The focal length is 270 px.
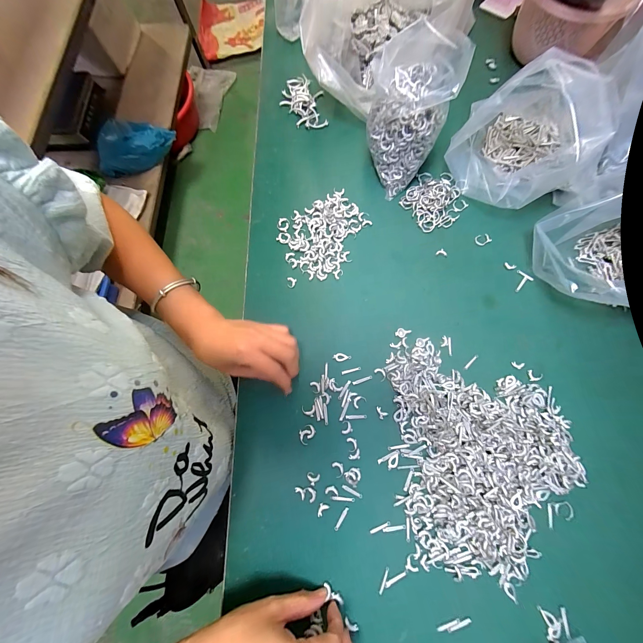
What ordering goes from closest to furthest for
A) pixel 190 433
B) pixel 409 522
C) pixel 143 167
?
pixel 190 433 < pixel 409 522 < pixel 143 167

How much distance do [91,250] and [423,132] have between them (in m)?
0.38

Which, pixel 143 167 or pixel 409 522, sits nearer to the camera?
pixel 409 522

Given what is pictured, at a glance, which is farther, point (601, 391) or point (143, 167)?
point (143, 167)

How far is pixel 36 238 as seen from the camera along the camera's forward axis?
19.3 centimetres

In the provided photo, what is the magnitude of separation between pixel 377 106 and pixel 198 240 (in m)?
1.02

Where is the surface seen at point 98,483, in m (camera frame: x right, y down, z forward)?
(-0.126, 0.091, 0.153)

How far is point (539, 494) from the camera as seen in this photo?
0.936 ft

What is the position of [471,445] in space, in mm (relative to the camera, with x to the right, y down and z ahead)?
(159, 131, 289)

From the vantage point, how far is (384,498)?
0.29 metres

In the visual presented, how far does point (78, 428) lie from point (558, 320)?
1.526ft

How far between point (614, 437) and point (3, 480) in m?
0.50

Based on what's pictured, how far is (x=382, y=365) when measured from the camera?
32.3 centimetres

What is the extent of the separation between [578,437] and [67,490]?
44.3 centimetres

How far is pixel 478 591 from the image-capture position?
26.5cm

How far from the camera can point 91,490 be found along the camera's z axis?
150mm

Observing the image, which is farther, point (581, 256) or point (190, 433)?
point (581, 256)

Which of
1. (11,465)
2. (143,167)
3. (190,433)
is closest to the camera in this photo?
(11,465)

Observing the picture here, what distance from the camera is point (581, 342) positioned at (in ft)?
1.06

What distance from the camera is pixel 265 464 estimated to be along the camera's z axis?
0.986 feet

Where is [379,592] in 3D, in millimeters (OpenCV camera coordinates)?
(56, 266, 267)

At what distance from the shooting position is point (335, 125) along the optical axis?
413 mm

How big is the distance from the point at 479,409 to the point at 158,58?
5.676ft
